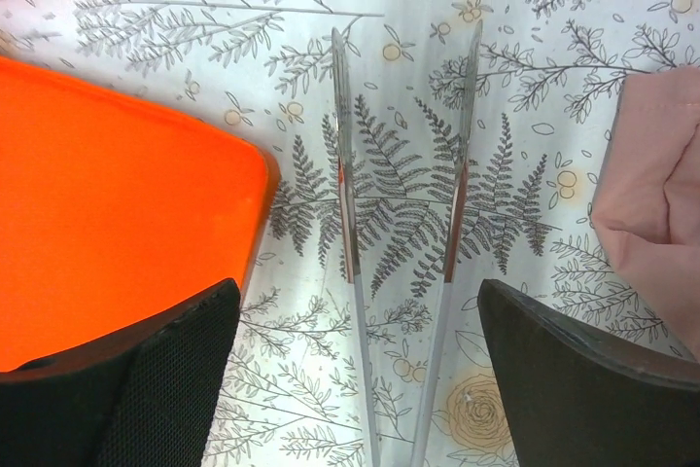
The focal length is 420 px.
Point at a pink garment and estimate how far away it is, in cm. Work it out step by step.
Position in the image: (683, 195)
Edge pixels: (681, 68), (681, 341)
Size in pixels = 341 - 68 = 273 px
Real size: about 12.4 cm
Depth = focal length * real size / size in pixels = 420 * 12.4 / 273 = 19.1 cm
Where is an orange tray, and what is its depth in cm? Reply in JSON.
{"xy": [111, 197], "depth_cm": 23.0}
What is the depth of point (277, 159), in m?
0.220
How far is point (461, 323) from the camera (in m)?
0.215
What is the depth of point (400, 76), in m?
0.210
